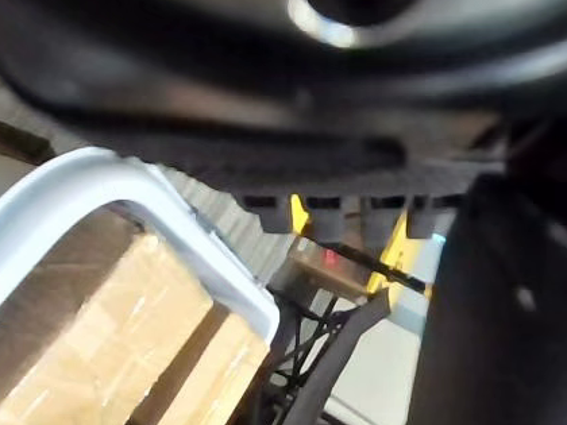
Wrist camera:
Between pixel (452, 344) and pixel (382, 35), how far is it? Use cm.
4.0 cm.
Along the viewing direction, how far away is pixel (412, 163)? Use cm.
6.1 cm.
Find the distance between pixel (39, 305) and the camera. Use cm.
24.6 cm.
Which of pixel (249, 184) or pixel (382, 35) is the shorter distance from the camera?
Pixel (382, 35).
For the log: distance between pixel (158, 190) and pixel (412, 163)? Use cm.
25.9 cm.
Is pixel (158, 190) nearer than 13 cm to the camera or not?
No.
